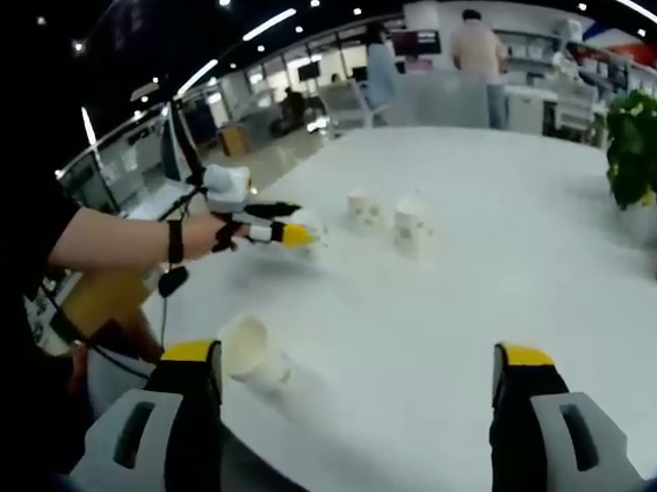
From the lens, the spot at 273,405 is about 25.8 centimetres away.
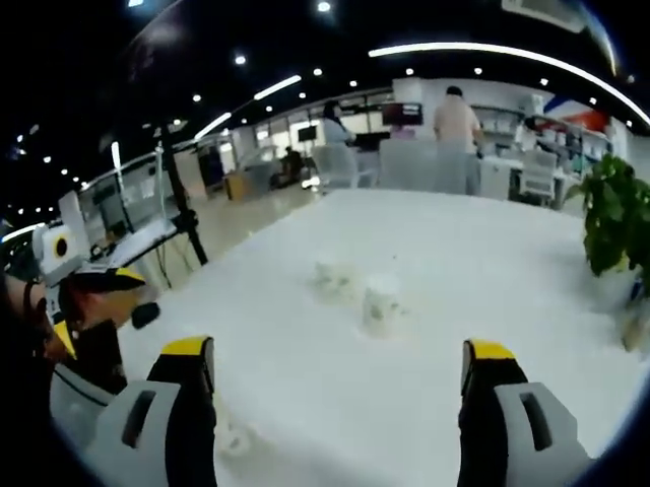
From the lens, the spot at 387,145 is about 98.5 centimetres away.
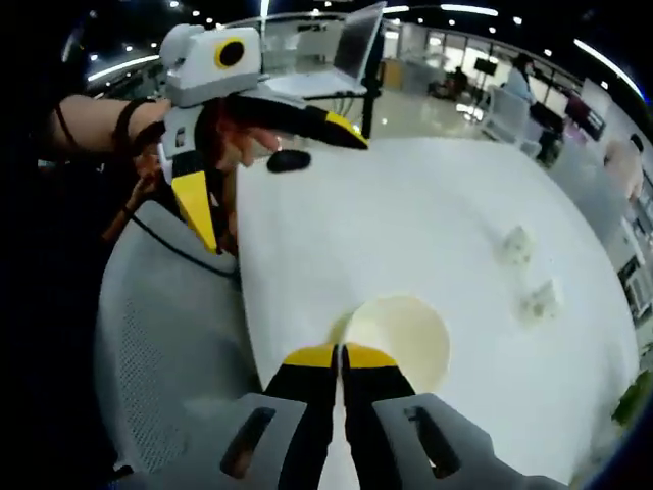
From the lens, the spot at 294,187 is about 40.1 centimetres away.
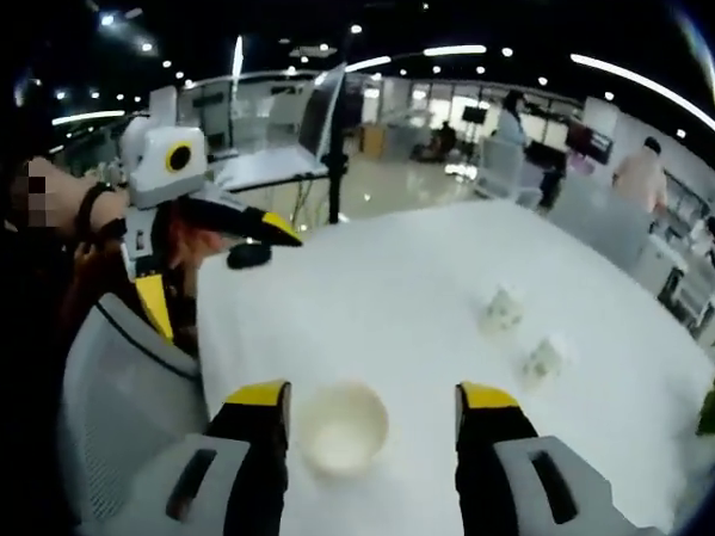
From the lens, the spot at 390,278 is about 46.4 centimetres away.
